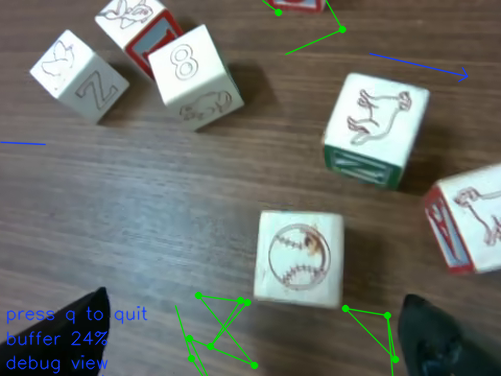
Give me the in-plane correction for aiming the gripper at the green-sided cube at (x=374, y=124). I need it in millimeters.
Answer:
Go 42 mm to the right and 41 mm up.
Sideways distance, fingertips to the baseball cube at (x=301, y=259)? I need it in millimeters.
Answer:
Looks like 16 mm to the right.
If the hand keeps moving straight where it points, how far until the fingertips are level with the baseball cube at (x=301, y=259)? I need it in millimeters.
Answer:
The baseball cube at (x=301, y=259) is 22 mm ahead.
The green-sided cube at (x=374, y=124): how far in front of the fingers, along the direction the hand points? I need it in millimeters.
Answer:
Close to 47 mm.
